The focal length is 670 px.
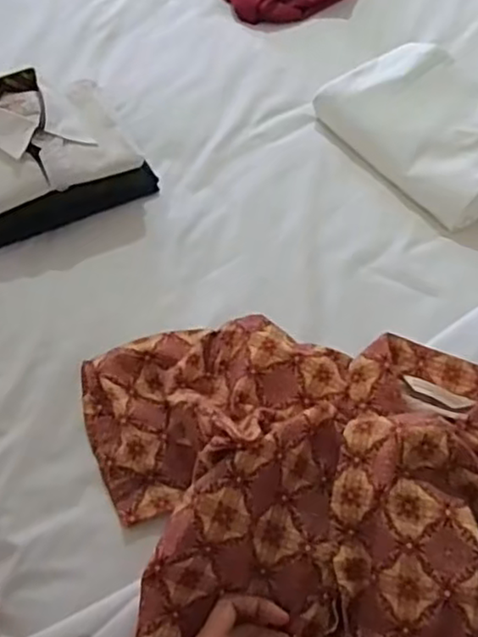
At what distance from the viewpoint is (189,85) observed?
0.994 m

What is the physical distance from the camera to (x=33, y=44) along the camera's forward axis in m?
0.998

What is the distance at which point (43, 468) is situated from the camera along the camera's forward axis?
62.7 cm

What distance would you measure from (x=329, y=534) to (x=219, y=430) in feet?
0.404

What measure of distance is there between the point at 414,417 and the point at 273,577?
17.6 centimetres

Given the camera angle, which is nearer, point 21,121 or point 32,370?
point 32,370

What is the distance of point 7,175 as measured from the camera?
0.749m

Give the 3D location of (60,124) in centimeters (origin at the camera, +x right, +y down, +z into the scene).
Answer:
(-21.3, -23.1, 79.5)

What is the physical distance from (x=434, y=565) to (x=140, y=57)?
82.1 centimetres

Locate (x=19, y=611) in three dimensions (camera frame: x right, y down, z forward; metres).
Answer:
(-0.186, 0.248, 0.568)

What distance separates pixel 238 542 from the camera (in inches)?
21.15

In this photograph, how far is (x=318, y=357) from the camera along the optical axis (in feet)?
2.144

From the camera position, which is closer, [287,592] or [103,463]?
[287,592]

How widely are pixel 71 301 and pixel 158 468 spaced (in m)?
0.225

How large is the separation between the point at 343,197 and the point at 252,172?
12.5cm

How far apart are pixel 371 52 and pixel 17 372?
764 millimetres

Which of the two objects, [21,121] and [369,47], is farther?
[369,47]

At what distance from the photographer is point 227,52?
1.056 metres

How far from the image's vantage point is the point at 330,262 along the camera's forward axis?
31.38 inches

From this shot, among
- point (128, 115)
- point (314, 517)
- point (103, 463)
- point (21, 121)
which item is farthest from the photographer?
point (128, 115)

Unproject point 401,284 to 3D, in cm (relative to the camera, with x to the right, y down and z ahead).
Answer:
(18.8, -4.0, 79.0)

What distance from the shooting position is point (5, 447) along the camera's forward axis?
0.637 meters

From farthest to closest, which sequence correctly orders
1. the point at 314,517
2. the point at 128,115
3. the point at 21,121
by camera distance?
the point at 128,115, the point at 21,121, the point at 314,517
